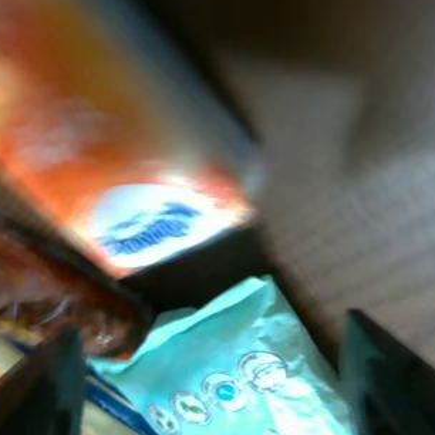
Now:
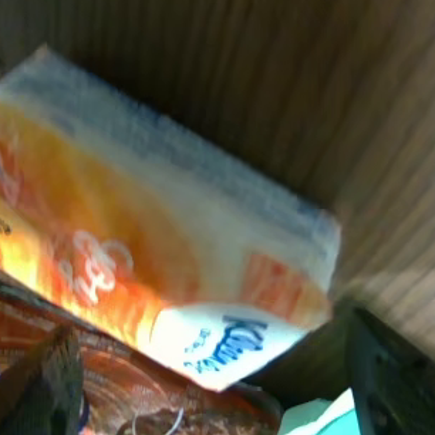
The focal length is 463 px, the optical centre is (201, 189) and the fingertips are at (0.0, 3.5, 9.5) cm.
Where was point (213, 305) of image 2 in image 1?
[163, 189]
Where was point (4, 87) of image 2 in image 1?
out of view
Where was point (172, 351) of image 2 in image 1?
[99, 229]
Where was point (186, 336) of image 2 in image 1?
[122, 215]
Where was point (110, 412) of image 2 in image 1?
out of view
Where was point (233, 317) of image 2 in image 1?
[173, 204]
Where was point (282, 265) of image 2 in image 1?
[227, 170]
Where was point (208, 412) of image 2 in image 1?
[90, 305]
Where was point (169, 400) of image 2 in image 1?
[59, 287]
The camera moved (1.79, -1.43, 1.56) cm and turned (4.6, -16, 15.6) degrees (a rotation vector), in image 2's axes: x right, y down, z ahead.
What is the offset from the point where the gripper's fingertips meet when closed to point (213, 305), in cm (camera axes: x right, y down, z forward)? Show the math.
In image 1: (163, 189)
Lens distortion: small
Corrected for the turn = (163, 189) rotated by (-4.6, 16, -15.6) degrees = (299, 219)
Shift in x = 299 − 213 = 86 px
Pixels from centre = 299 − 201 = 98 px
Depth = (focal length × move right − pixels from centre × move ahead) / shift = (463 × 1.79 − 98 × 1.56) / 86 = (828.77 − 152.88) / 86 = 675.89 / 86 = 7.9 cm
Right of the camera = (x − centre x) × depth / focal length = (213 − 201) × 7.9 / 463 = 0.2 cm
Down from the camera = (y − centre y) × depth / focal length = (305 − 189) × 7.9 / 463 = 2.0 cm
Offset = (right, down, depth) − fingertips = (0.2, 2.0, 7.9) − (0.0, 3.5, 9.5) = (0.2, -1.5, -1.6) cm
Would closing now pinch that exact spot? no
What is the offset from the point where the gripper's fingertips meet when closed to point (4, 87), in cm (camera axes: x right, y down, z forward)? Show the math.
In image 1: out of view, so can't triangulate
Estimated depth ≈ 8.1 cm
Right of the camera = (x − centre x) × depth / focal length = (4 − 201) × 8.1 / 463 = -3.4 cm
Down from the camera = (y − centre y) × depth / focal length = (87 − 189) × 8.1 / 463 = -1.8 cm
Offset = (right, down, depth) − fingertips = (-3.4, -1.8, 8.1) − (0.0, 3.5, 9.5) = (-3.4, -5.3, -1.4) cm
Would closing now pinch that exact spot? no
